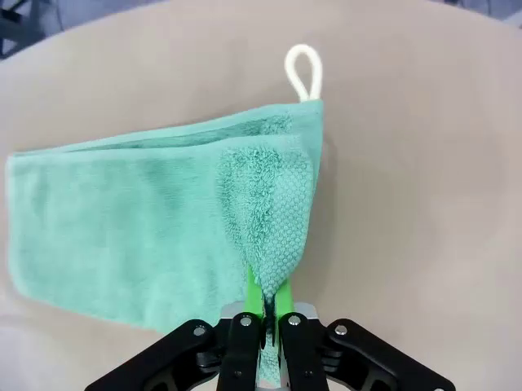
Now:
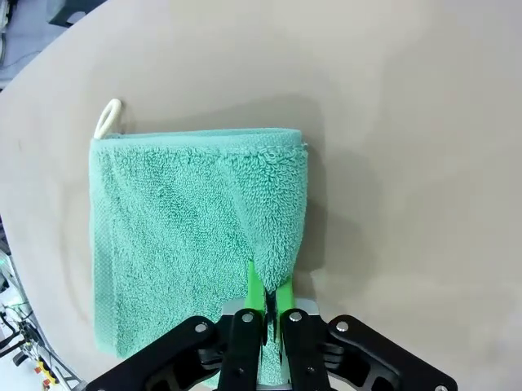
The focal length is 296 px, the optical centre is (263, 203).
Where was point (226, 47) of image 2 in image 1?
[85, 91]
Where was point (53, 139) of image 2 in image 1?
out of view
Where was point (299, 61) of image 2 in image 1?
[121, 99]
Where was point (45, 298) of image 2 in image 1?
out of view
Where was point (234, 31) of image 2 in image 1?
[90, 81]
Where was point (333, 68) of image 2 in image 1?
[138, 102]
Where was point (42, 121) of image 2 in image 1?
out of view
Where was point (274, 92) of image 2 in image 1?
[108, 118]
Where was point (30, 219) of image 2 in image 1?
out of view
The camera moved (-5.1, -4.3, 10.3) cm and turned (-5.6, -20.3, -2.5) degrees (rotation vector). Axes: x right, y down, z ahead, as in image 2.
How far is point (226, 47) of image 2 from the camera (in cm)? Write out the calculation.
Match in image 1: (85, 91)
Lens distortion: too large to triangulate
Depth by eye ≈ 14.7 cm
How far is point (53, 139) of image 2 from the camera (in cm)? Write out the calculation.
Match in image 1: out of view, so can't triangulate
Depth by eye ≈ 25.8 cm
